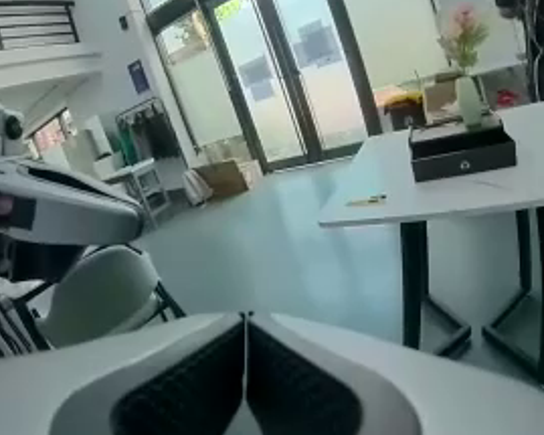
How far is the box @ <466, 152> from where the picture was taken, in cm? It's roughly 61.7 centimetres from the lens.
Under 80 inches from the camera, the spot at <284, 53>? No.
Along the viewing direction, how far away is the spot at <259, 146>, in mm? Around 4079 millimetres.
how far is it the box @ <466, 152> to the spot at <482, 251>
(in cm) Straight line: 111.9 centimetres.
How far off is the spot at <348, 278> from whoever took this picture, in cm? The camera is 171.3 centimetres from the spot at <348, 278>.
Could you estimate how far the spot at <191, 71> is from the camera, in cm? That's 386.8 centimetres.
